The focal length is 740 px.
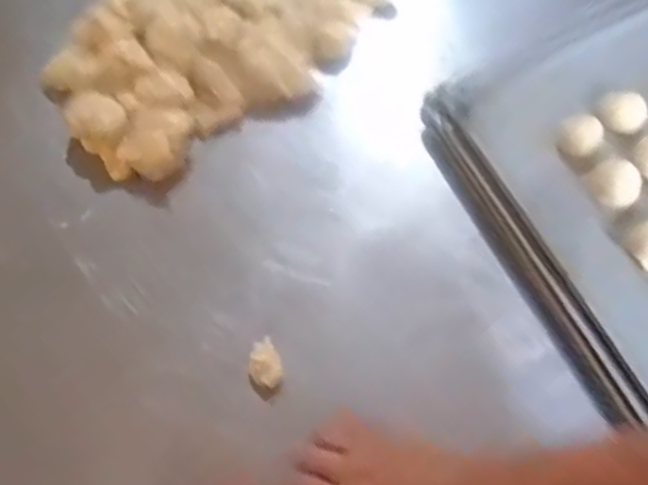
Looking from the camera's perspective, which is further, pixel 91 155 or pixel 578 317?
pixel 91 155

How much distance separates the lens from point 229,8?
666 millimetres

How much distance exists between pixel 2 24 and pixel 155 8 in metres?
0.16

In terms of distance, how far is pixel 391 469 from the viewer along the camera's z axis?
1.707ft

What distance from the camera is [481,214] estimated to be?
653 mm

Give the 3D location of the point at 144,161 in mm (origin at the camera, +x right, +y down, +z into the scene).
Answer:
(-159, -72, 649)

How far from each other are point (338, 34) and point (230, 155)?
0.15 meters

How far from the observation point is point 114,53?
655mm

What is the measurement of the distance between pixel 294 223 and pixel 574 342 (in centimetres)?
26.2

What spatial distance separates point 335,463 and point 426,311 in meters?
0.18

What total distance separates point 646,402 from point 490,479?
15.5 centimetres

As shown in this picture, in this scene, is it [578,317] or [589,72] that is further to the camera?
[589,72]

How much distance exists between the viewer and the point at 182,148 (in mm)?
650

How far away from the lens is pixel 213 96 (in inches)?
26.58

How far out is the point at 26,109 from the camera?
68.2cm

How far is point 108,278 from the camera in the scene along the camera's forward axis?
668mm

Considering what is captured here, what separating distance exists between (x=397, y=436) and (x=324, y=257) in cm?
19.6

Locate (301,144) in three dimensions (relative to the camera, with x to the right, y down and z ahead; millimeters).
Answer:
(-21, -91, 688)

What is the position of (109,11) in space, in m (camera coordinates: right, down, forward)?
(-0.193, -0.208, 0.667)

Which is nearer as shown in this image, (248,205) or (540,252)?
(540,252)

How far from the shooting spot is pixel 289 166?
686 millimetres
